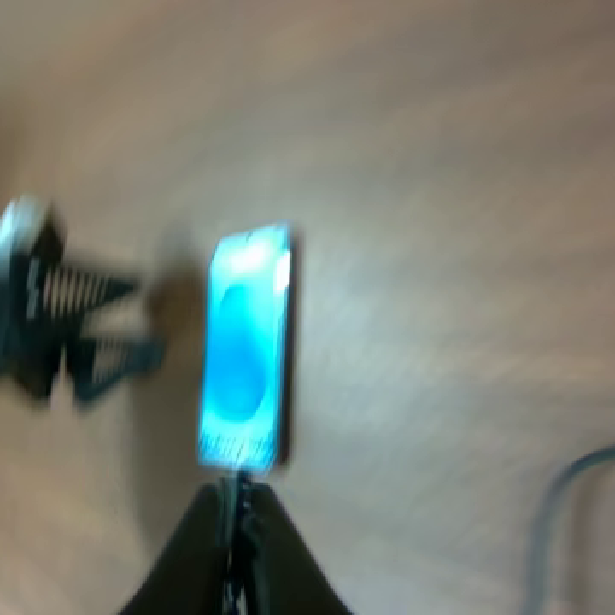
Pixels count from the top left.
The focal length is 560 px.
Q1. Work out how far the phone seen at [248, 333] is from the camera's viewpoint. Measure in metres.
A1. About 0.347 metres from the camera.

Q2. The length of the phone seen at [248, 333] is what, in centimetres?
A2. I'd guess 15.1 centimetres.

